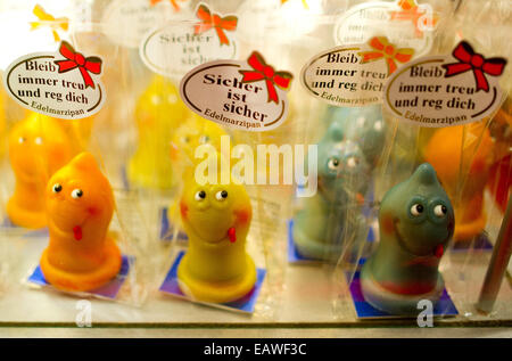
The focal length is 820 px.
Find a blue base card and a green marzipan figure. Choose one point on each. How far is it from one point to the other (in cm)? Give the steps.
Blue base card: at (377, 313), depth ≈ 36.5 cm
Green marzipan figure: at (410, 245), depth ≈ 34.9 cm
Gap in the image plane ≈ 3.4 cm
Depth gap = 36.5 - 34.9 = 1.6 cm
Total distance = √(gap in the image plane² + depth gap²) = √(3.4² + 1.6²) = 3.8 cm
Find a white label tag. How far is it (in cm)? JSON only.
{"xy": [446, 89], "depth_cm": 33.3}
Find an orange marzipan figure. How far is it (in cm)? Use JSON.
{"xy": [80, 228], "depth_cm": 36.0}
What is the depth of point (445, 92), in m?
0.334
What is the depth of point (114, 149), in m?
0.422
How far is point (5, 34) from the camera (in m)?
0.349
